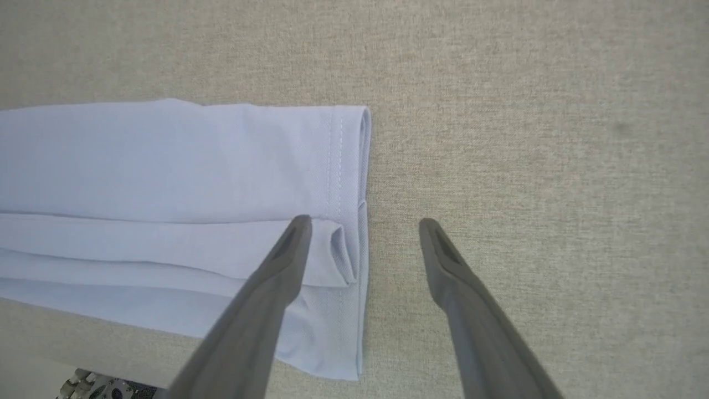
- In this picture, how far from the camera is the surface at (623,214) (mm)? Use a full sentence.
- The camera's distance to the surface at (623,214) comes out to 126 millimetres.
- What distance is the surface at (320,75) from the camera at (mm)? Use a full sentence.
- In camera coordinates, the surface at (320,75) has a depth of 155 millimetres.
- How far is the surface at (320,75) located from the surface at (284,206) (mm)? Use a full sentence.
- A straight line from the surface at (320,75) to the surface at (284,206) would be 78 millimetres long.
- How far into the scene is the surface at (563,238), counting from the camera (mm)? Tell me briefly.
- The depth at the surface at (563,238) is 131 millimetres.
- Estimate the camera's range to the surface at (138,126). (Unit: mm) Use a full sentence.
- The z-distance from the camera to the surface at (138,126) is 174 millimetres.
- Let me know the depth of the surface at (155,367). (Unit: mm) Use a full sentence.
- The camera's distance to the surface at (155,367) comes out to 190 millimetres.
